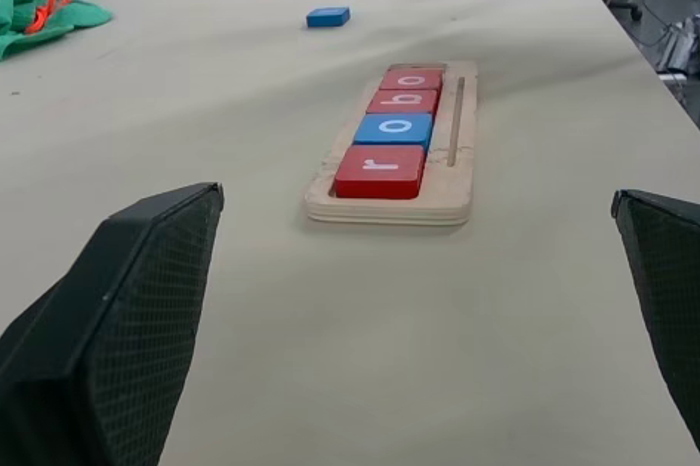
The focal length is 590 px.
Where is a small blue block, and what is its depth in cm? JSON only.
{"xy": [324, 17], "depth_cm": 45.4}
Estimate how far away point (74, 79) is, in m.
0.39
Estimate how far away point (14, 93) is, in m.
0.38
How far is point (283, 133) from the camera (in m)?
0.28
